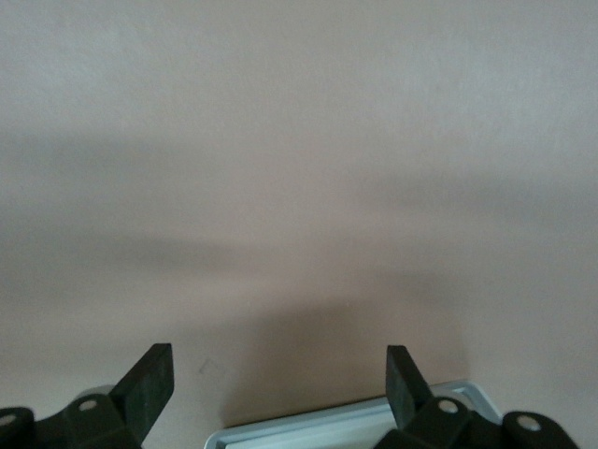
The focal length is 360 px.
sensor-to-pixel (30, 254) distance (m)	0.326
range to pixel (411, 312) (m)	0.352
pixel (465, 326) vs pixel (513, 150) farther	pixel (465, 326)
